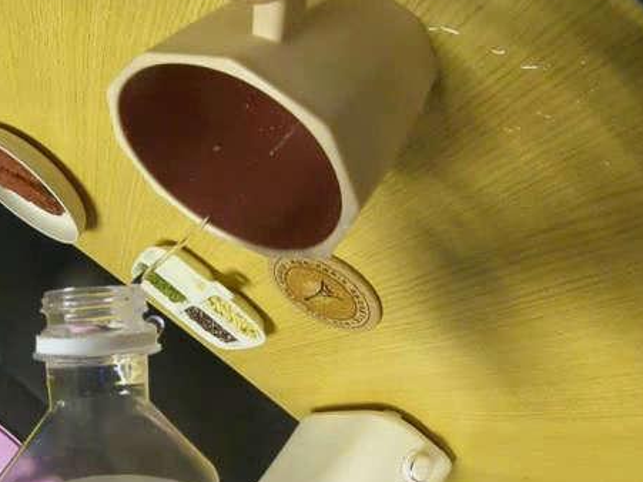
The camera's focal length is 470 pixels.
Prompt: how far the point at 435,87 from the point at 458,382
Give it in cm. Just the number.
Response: 26.7

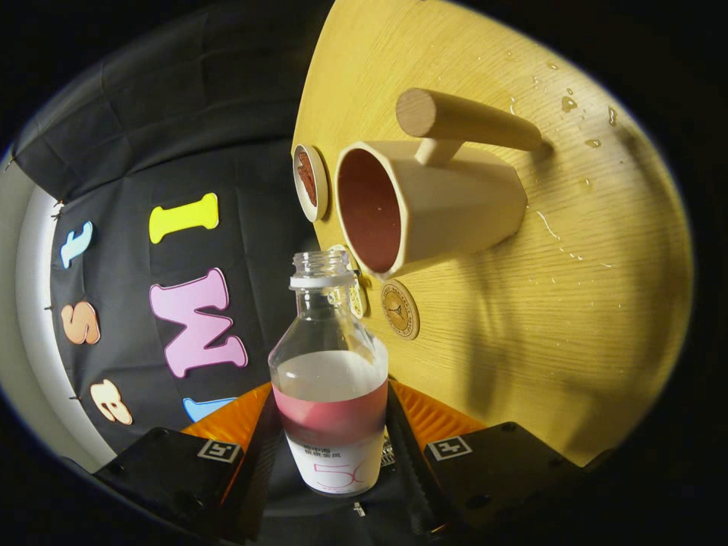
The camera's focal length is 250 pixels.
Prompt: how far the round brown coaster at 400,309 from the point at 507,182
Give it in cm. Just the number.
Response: 25.2

